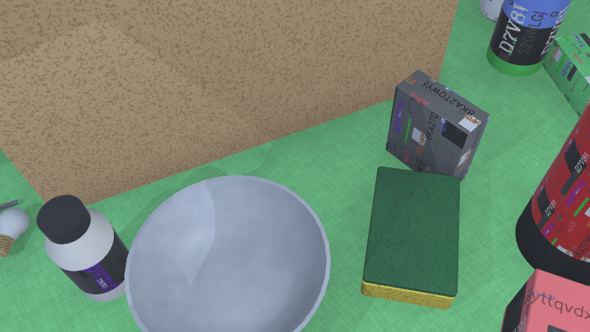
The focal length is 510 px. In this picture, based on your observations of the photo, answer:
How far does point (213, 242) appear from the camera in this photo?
41.8cm

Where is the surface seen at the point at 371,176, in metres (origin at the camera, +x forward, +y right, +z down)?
(0.455, 0.067, 0.010)

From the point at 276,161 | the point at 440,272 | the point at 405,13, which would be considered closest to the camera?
the point at 440,272

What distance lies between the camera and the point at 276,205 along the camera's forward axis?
0.410 m

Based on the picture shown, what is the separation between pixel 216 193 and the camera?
0.414 meters

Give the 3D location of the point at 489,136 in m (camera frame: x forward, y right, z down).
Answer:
(0.476, 0.180, -0.027)

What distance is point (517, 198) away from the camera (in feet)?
1.430

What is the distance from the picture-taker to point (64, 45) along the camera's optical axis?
1.073 ft

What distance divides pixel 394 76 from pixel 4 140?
0.329m

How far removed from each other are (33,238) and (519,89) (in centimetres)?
46.9

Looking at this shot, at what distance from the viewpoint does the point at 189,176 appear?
46.4 cm

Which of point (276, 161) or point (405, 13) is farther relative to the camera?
point (276, 161)

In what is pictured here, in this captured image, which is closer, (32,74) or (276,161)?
(32,74)

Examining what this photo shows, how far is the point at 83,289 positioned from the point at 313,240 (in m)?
0.174

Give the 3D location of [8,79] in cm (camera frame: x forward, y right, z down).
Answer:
(33.0, -18.3, -5.5)

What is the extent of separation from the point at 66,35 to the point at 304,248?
22.1cm

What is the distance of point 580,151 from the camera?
0.310 meters

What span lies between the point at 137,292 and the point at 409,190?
8.58 inches

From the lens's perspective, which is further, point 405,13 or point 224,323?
point 405,13

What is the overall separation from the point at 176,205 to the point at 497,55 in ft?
1.137

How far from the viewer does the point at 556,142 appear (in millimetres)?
469

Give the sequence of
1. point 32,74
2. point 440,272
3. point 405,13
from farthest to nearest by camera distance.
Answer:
point 405,13, point 440,272, point 32,74

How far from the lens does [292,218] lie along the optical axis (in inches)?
15.91
